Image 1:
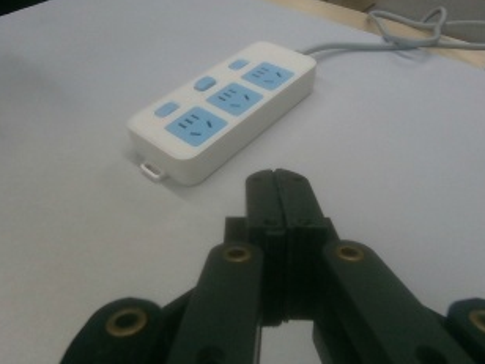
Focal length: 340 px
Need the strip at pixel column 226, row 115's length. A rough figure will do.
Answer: 7 inches
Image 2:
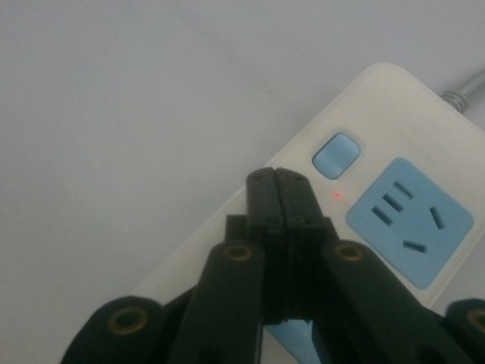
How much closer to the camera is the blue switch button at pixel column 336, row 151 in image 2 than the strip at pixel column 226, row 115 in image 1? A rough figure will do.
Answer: 5 inches
